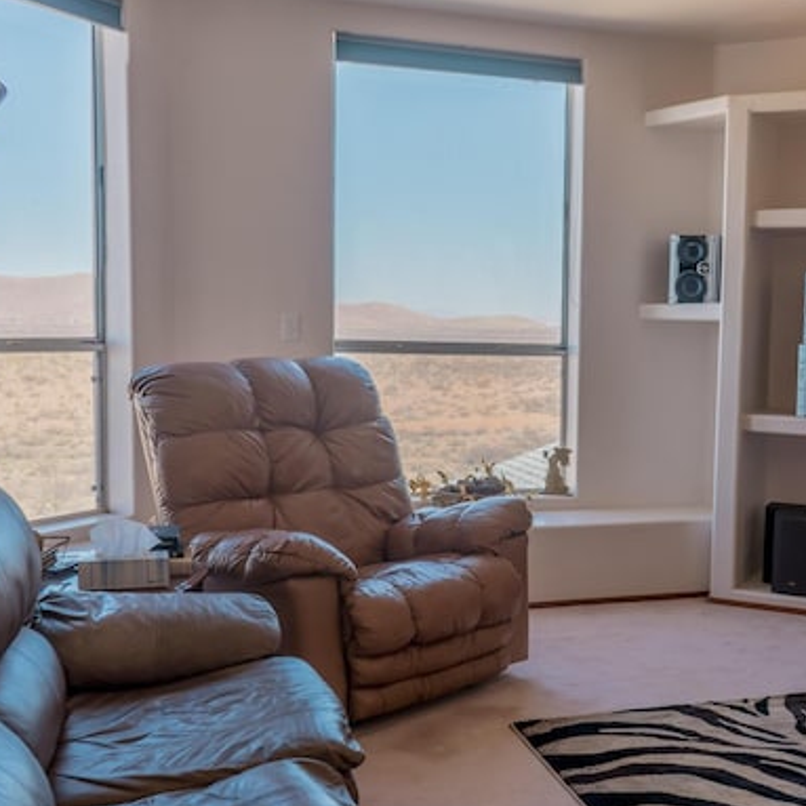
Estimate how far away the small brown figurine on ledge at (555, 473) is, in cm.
491.4
